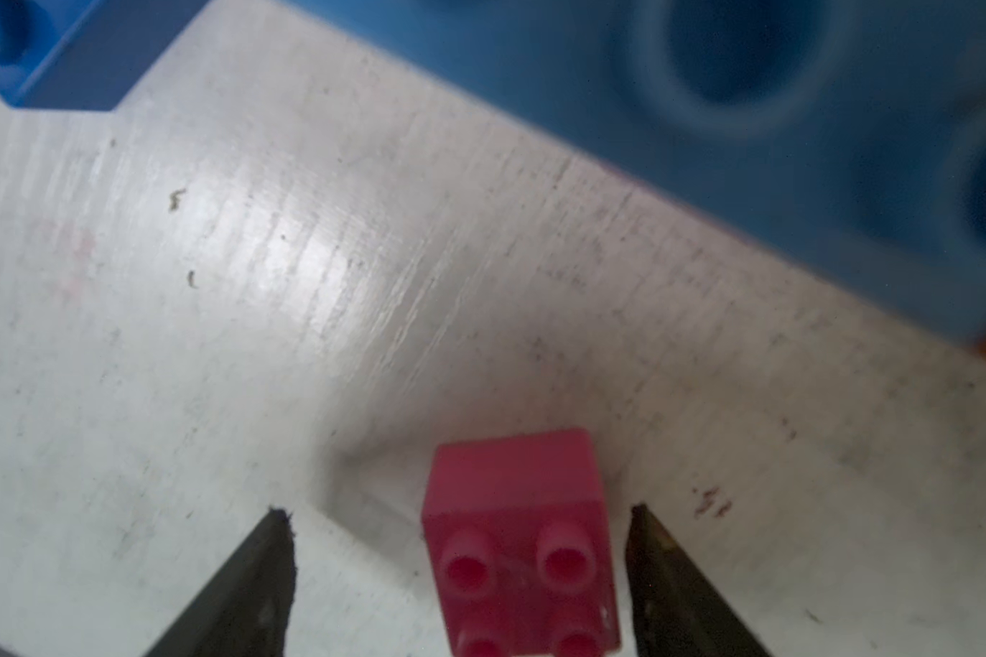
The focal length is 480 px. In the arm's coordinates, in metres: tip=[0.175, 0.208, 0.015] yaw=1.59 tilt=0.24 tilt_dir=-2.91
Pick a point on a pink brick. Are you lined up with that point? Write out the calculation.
Pink brick: pixel (520, 548)
Going straight down, the gripper lands at: (464, 543)
Gap right in the image ≈ 0.010 m
Gap up in the image ≈ 0.009 m
Image right, in the arm's axes = (cos(yaw), sin(yaw)) = (cos(1.59), sin(1.59)) = (-0.019, 1.000)
Image up, in the arm's axes = (-sin(yaw), cos(yaw)) = (-1.000, -0.019)
Move = gap right * image right + gap up * image up = 0.010 * (-0.019, 1.000) + 0.009 * (-1.000, -0.019) = (-0.009, 0.010) m
Target = tip + move = (0.175, 0.208) + (-0.009, 0.010) = (0.166, 0.218) m
Length of the move = sqrt((-0.009)^2 + 0.010^2) = 0.013 m
Lined up (within 0.02 m)? 0.013 < 0.02, so yes
